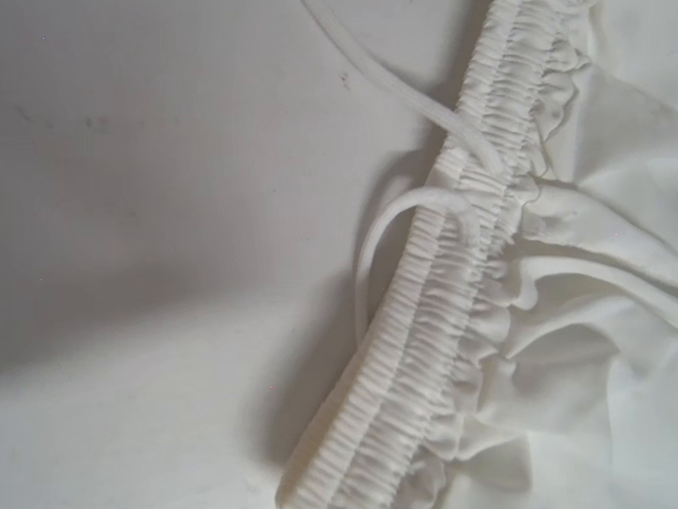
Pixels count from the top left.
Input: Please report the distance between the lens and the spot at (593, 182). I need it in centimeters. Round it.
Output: It's roughly 21 cm from the lens.
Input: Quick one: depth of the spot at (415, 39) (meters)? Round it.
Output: Close to 0.18 m.
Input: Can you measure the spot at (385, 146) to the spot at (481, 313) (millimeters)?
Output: Around 72 mm, point to point.
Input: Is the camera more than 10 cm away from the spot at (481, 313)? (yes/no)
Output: yes
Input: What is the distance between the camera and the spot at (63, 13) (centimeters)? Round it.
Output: 12 cm, roughly.
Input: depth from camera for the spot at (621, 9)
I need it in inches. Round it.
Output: Depth: 9 in.
